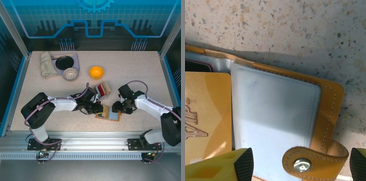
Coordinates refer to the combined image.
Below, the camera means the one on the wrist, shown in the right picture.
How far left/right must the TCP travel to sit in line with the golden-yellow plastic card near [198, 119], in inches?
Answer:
2.9 inches to the left
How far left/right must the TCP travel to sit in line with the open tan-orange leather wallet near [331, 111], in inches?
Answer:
0.7 inches to the right
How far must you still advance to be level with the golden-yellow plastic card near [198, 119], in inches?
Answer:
1.0 inches
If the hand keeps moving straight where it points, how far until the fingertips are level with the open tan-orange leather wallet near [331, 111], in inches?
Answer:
0.5 inches
